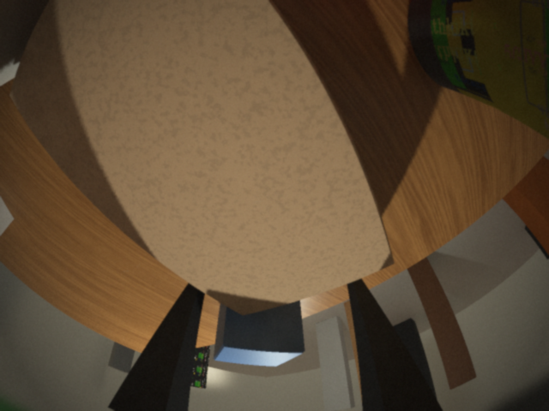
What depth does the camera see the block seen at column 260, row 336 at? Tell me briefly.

Depth: 11.3 cm.

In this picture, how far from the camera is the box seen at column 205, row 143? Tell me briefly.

About 5.2 cm from the camera.

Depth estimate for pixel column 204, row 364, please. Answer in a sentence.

Pixel column 204, row 364 sits about 118.6 cm away.

